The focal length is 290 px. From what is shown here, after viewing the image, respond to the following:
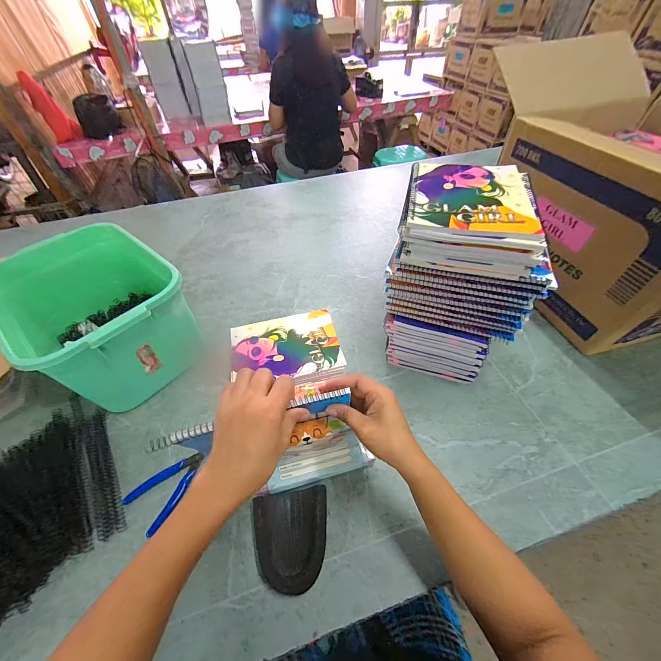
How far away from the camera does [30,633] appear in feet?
1.164

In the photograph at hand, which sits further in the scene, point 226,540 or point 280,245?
point 280,245

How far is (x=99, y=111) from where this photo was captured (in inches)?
65.63

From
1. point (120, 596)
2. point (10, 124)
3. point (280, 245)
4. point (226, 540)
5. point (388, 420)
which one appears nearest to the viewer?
point (120, 596)

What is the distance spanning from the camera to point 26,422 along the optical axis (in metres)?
0.534

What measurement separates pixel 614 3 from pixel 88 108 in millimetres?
3022

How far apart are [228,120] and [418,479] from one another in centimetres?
218.5

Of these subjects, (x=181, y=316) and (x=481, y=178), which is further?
(x=181, y=316)

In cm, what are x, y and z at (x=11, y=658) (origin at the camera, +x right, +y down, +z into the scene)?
(-38.1, 39.3, 34.4)

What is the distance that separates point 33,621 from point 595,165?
1.032 m

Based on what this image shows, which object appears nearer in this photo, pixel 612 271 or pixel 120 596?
pixel 120 596

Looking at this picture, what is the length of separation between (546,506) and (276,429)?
1.315 feet

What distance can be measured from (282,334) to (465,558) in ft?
1.364

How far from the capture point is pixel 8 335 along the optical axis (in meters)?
0.416

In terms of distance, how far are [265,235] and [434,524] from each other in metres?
0.825

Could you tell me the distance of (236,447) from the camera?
25.0 cm

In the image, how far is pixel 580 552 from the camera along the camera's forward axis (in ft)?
3.850

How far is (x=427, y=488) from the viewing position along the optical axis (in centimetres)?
29.6

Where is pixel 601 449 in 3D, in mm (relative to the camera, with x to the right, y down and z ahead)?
(420, 185, 445)

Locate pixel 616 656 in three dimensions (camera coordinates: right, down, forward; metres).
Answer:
(0.929, 1.058, 0.934)

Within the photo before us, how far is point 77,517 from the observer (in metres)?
0.408

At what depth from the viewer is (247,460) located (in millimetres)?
247

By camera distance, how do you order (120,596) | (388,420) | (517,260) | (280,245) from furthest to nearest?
(280,245), (517,260), (388,420), (120,596)
